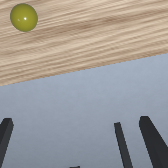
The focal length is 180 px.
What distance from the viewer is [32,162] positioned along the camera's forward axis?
2013mm

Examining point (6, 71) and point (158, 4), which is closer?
point (158, 4)

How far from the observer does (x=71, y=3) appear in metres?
0.394

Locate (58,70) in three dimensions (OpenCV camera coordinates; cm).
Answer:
(-7.1, -3.7, 50.1)

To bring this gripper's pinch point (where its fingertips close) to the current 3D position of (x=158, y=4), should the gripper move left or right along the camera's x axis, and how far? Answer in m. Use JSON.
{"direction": "right", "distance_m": 0.169}

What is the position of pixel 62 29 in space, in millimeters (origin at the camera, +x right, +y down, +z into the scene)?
(-52, -128, 429)

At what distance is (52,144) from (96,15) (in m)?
1.634

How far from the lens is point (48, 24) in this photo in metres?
0.418

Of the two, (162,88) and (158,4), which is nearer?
(158,4)

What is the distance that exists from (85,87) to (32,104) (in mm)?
456

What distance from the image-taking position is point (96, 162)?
2.087m

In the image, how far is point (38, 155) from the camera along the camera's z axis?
6.350ft

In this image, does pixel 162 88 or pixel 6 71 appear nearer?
pixel 6 71

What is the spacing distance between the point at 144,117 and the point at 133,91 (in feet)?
4.488

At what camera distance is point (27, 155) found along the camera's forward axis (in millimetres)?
1915

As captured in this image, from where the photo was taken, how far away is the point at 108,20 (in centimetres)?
42.4

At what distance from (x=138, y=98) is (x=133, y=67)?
310mm

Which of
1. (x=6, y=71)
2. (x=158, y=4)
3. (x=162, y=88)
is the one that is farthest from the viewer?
(x=162, y=88)

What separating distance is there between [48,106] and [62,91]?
0.205 metres

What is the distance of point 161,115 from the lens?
1.637 meters

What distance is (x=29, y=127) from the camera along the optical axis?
5.345 ft

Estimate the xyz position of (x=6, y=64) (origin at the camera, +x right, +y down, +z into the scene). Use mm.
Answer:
(-209, -51, 477)

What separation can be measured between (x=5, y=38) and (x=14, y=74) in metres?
0.106

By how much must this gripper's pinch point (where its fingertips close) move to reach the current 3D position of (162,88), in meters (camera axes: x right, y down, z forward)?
(0.610, 0.013, 1.324)

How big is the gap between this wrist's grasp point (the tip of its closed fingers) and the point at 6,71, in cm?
43.1

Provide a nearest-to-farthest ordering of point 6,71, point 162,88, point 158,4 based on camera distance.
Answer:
point 158,4 < point 6,71 < point 162,88
